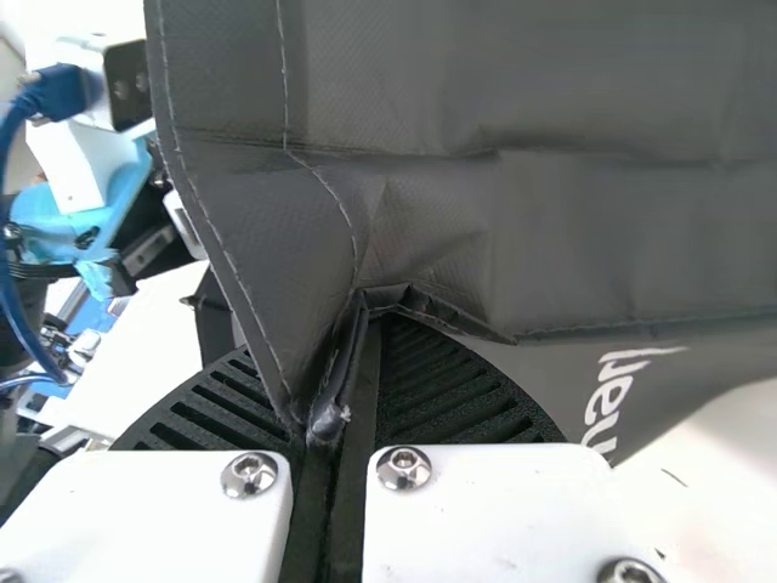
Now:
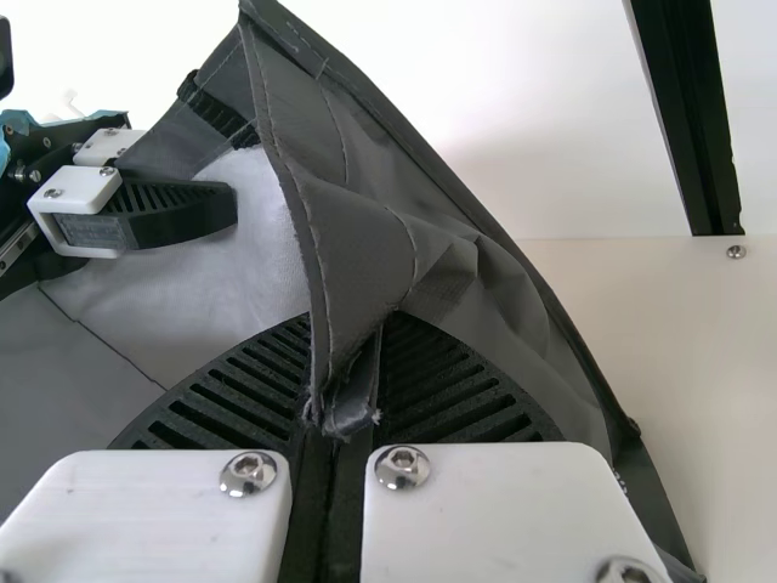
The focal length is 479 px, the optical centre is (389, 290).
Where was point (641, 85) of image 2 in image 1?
out of view
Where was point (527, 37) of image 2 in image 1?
out of view
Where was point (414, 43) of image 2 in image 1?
out of view
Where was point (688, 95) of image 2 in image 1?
out of view
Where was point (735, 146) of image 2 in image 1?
out of view
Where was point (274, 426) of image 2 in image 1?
on the gripper
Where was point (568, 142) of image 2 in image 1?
out of view
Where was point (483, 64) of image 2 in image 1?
out of view
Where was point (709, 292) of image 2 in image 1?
out of view
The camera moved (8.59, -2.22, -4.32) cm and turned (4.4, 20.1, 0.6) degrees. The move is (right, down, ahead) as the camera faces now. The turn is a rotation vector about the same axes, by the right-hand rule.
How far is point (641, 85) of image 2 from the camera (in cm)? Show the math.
Match in image 1: out of view, so can't triangulate
Depth by eye ≈ 33.5 cm
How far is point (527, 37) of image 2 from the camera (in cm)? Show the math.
Match in image 1: out of view, so can't triangulate
Depth by eye ≈ 34.1 cm
